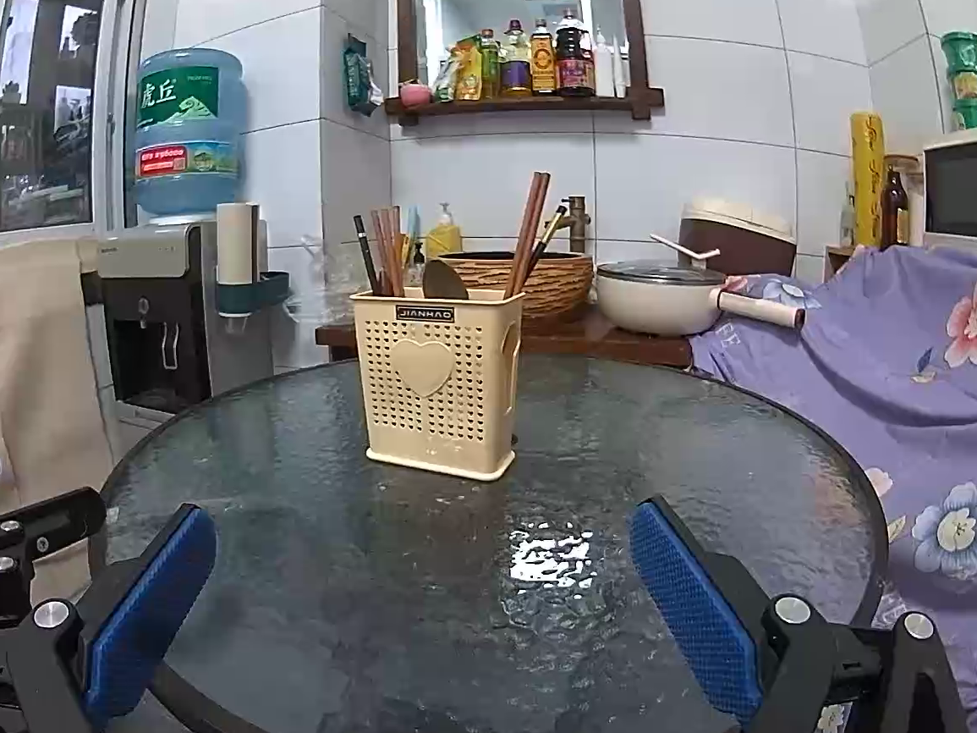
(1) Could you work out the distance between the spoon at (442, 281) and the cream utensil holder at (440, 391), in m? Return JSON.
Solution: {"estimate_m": 0.093}
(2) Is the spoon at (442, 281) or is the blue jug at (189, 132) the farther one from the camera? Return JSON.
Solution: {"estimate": "blue jug"}
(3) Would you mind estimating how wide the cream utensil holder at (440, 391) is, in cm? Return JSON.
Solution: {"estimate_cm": 13.9}
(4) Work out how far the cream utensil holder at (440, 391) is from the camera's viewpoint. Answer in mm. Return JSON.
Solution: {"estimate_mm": 436}
